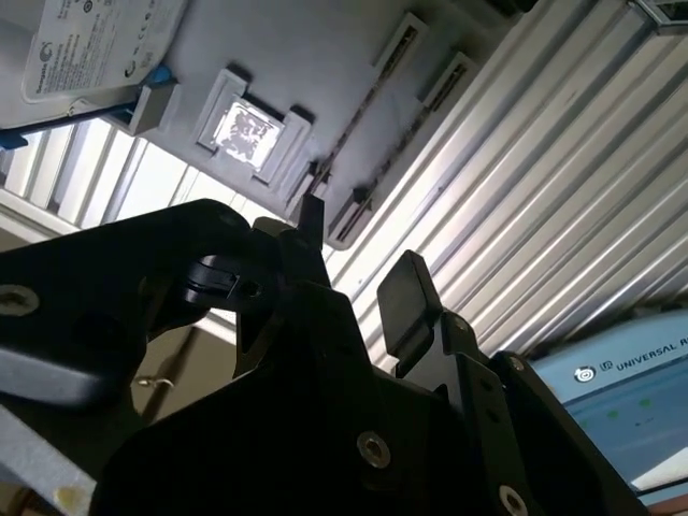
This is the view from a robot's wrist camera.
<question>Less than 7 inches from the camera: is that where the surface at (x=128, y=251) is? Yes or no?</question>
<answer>Yes</answer>
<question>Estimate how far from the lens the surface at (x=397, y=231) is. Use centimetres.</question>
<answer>32.9 centimetres</answer>
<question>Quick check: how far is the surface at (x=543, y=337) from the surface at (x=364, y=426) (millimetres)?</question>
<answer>356 millimetres</answer>
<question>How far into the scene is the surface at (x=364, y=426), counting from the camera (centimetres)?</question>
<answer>6.6 centimetres</answer>
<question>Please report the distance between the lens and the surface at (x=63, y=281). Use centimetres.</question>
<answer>7.0 centimetres</answer>
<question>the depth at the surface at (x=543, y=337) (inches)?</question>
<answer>14.7 inches</answer>
